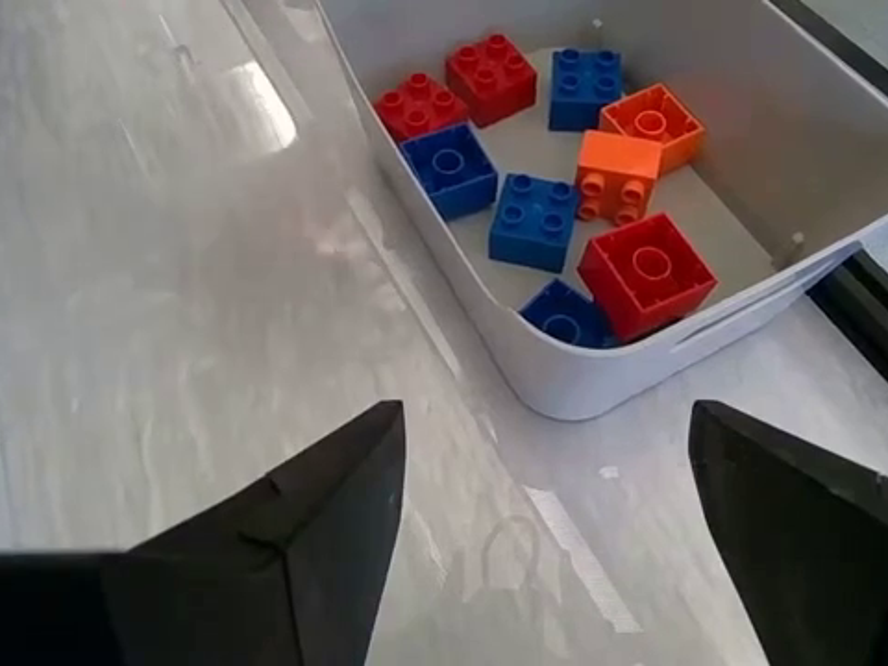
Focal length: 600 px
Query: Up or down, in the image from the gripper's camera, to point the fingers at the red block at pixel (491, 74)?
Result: Up, toward the red block at pixel (491, 74).
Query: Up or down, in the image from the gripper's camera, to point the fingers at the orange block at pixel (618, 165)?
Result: Up, toward the orange block at pixel (618, 165).
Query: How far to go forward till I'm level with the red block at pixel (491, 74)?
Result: Around 7.9 inches forward.
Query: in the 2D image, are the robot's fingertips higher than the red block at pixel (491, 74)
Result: No.
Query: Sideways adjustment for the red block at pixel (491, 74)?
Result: Looks like 0.3 inches to the left.
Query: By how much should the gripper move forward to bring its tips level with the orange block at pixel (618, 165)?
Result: 5.9 inches ahead.
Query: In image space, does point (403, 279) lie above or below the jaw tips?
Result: Point (403, 279) appears above the jaw tips in the photo.
